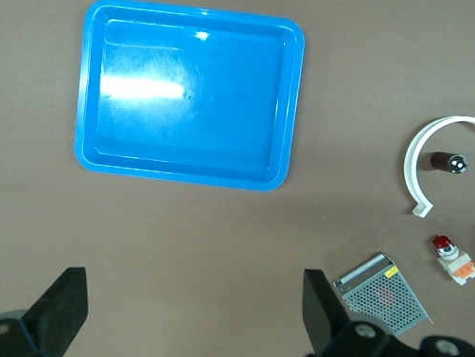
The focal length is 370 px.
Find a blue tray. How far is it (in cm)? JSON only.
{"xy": [189, 180], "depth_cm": 57.2}
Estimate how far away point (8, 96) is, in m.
0.58
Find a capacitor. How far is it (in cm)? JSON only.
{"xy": [446, 162], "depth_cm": 55.8}
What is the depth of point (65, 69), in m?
0.58
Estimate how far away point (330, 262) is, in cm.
61.5
